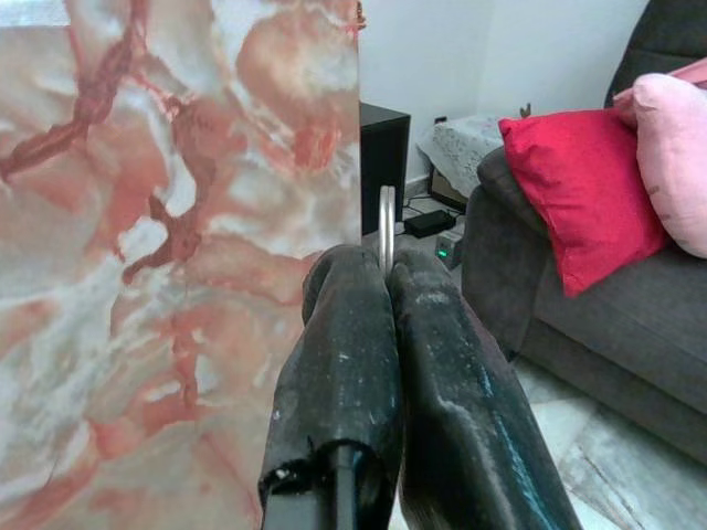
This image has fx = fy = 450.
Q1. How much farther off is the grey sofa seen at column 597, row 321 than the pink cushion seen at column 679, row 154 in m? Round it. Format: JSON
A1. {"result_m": 0.12}

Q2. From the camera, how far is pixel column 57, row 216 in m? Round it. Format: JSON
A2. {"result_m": 0.22}

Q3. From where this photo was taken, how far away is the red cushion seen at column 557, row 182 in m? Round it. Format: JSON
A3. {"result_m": 0.75}

